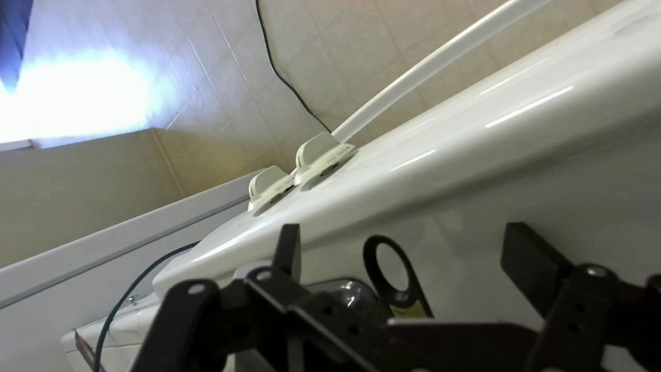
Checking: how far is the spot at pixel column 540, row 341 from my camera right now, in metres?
0.078 metres
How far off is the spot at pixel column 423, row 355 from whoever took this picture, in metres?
0.082 metres
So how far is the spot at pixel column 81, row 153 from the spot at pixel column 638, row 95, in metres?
2.551 metres
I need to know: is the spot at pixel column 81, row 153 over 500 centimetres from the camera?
No
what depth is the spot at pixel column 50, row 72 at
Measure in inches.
132.2 inches
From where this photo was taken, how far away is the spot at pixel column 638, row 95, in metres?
0.118 metres
